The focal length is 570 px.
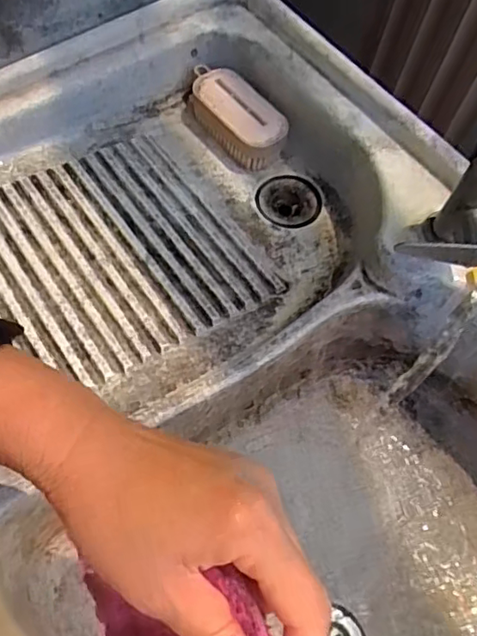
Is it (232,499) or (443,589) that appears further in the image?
(443,589)

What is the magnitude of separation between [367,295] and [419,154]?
0.474ft

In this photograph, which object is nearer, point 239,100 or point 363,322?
point 363,322

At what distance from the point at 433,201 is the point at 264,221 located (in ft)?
0.527

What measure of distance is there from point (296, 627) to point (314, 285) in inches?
15.80

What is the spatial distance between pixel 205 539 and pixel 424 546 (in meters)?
0.454

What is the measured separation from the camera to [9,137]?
21.89 inches

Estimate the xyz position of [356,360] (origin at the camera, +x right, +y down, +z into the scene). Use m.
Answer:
(0.120, 0.046, 0.610)

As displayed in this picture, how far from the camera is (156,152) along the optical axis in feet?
2.013

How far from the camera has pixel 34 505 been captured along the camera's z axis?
412mm

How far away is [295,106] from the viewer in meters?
0.610

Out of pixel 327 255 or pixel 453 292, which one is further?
pixel 327 255

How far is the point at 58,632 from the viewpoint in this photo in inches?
18.66

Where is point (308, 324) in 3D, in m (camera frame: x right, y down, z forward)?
(0.059, 0.007, 0.513)

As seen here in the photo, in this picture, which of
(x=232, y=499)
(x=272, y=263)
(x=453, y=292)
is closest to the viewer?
(x=232, y=499)

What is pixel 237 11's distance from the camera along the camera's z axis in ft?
2.086

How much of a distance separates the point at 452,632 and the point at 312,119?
1.691 feet

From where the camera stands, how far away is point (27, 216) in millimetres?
536

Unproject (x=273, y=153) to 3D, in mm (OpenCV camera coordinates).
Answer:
(35, -179, 634)

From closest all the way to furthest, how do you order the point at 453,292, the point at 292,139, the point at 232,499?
the point at 232,499 → the point at 453,292 → the point at 292,139

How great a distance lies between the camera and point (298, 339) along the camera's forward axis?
515 mm

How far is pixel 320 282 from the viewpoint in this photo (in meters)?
0.573

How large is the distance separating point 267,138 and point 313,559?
43.0 cm
